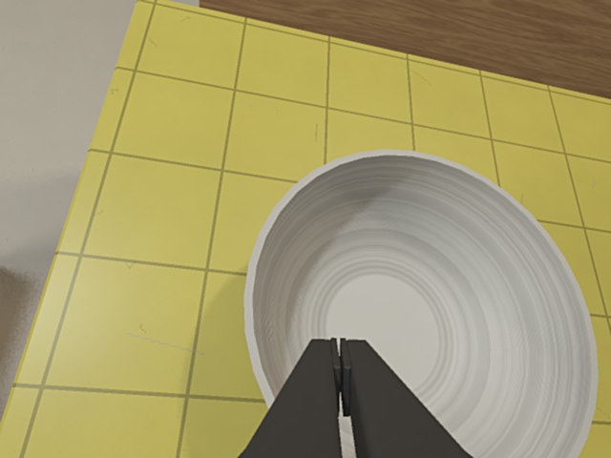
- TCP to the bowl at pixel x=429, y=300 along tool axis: 10.4 cm
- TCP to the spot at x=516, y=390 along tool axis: 6.8 cm
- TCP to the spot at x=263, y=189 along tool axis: 12.3 cm
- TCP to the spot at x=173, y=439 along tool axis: 4.8 cm
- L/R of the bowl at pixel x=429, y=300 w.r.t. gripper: Right
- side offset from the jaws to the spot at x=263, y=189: Left by 3.3 cm
